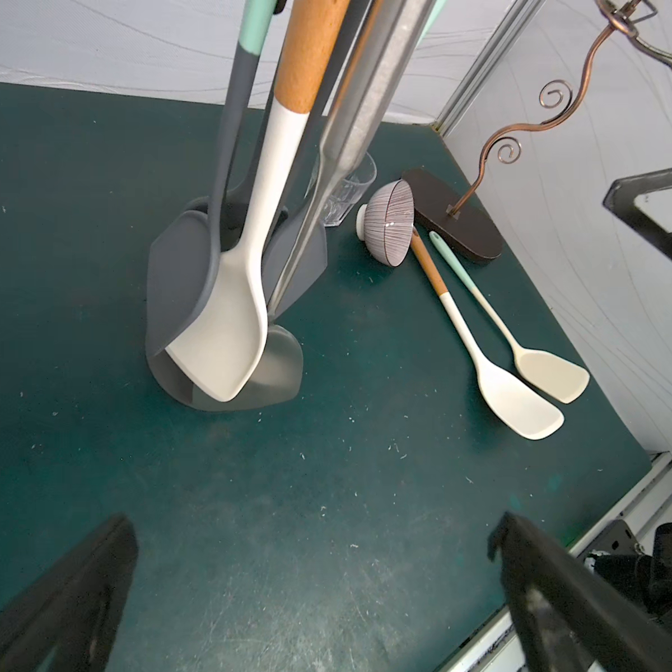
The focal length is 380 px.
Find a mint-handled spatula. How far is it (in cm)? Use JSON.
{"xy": [545, 369], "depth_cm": 54.8}
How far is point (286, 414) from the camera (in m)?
0.398
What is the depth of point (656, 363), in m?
0.593
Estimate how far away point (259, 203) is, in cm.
20.3
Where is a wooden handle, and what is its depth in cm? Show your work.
Position in the image: (317, 31)
Edges: (284, 43), (329, 58)
Size in the image = sqrt((329 - 284)^2 + (58 - 43)^2) = 47 px
True size ≈ 1.8 cm
Distance from the camera = focal length * true size / size in the image = 380 * 1.8 / 47 = 14.6 cm
